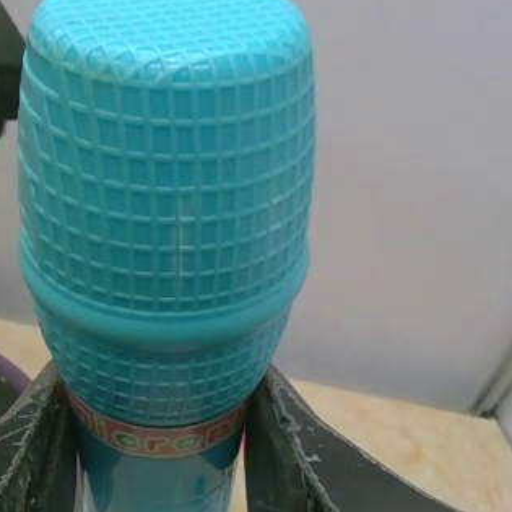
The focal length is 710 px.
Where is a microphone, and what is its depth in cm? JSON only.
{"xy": [166, 132], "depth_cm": 8.0}
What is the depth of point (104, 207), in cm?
8.5
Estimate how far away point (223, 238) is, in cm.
8.8
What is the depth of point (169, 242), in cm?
8.7
